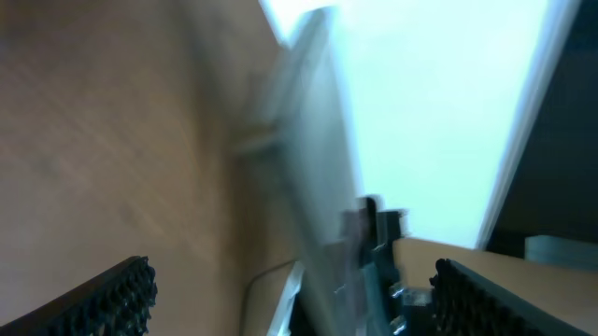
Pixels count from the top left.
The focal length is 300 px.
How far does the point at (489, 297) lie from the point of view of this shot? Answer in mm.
69 millimetres
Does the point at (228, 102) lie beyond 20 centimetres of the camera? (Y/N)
Y
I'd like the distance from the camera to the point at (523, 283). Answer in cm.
84.4 centimetres
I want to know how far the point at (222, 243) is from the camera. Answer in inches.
17.3 inches
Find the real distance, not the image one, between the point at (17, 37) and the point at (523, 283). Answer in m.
1.119 metres
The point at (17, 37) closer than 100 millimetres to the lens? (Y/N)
N
